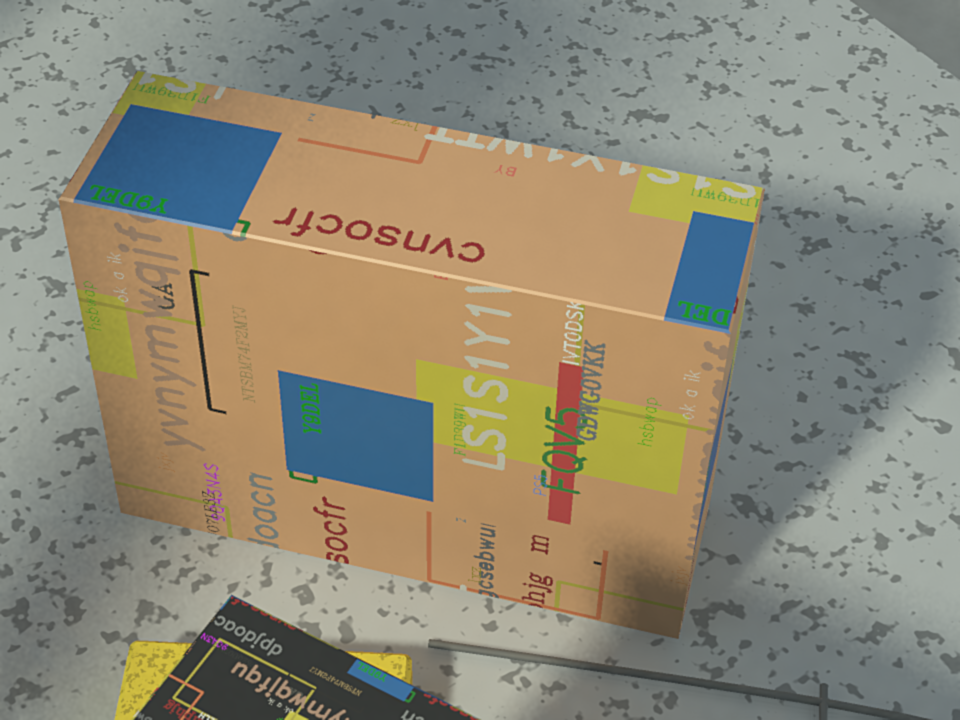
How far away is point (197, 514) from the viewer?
0.717 metres

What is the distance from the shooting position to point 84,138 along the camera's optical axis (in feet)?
2.875

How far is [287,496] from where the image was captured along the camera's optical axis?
69.3 centimetres

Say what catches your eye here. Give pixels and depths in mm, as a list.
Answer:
- box [411,344]: 615 mm

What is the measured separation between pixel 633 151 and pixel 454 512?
0.265m

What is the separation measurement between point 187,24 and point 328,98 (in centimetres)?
9.1

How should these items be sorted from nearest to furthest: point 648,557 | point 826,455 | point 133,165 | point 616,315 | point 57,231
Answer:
point 616,315
point 133,165
point 648,557
point 826,455
point 57,231

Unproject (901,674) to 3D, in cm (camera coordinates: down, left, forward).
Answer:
(11.4, -15.3, 68.7)

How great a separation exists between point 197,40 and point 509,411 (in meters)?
0.377

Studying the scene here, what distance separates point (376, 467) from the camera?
26.26 inches

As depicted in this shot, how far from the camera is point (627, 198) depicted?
2.008 ft

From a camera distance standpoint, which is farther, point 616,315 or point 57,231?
point 57,231

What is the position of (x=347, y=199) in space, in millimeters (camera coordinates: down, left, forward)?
(-52, 43, 609)

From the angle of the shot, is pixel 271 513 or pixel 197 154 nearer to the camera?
pixel 197 154

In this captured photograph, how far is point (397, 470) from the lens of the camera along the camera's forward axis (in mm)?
665

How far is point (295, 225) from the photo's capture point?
1.971 ft

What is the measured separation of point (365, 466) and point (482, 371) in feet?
0.246

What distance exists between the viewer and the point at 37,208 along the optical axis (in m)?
0.844
